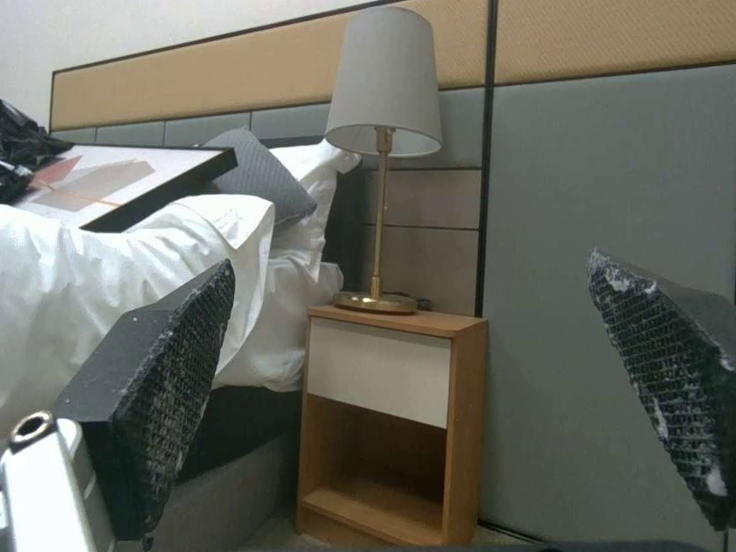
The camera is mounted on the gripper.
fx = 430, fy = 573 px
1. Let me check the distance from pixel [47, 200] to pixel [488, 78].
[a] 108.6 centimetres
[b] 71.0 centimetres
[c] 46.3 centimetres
[a]
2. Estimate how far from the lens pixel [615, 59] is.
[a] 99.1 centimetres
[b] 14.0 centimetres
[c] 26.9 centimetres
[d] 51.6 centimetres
[a]
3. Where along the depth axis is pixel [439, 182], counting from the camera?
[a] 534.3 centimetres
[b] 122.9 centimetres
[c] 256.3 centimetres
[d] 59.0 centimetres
[b]
